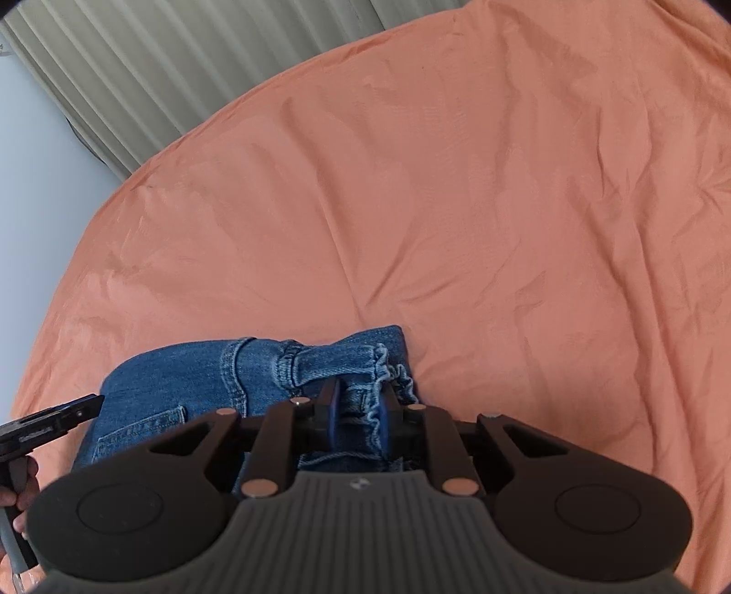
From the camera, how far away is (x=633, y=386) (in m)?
0.13

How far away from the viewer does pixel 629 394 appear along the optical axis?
129 mm

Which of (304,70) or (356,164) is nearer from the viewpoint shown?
(356,164)

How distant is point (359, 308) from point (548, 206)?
0.15 meters

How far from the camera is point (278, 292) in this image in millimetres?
268

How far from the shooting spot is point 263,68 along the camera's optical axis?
991mm

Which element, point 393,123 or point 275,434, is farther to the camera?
point 393,123

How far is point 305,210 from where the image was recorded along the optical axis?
31.2cm

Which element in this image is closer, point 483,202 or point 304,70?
point 483,202

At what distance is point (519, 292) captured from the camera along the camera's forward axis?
0.608 ft

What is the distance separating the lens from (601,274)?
167 mm

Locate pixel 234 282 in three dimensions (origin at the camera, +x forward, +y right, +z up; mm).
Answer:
(299, -127, 28)

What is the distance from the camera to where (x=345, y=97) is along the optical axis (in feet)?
1.43

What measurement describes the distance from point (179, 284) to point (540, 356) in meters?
0.36

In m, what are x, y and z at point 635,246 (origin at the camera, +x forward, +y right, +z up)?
(0.163, 0.167, 0.041)

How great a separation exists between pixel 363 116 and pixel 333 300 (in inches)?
10.74

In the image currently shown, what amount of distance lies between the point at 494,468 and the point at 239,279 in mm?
280

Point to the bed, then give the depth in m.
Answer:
(457,183), 0.252 m
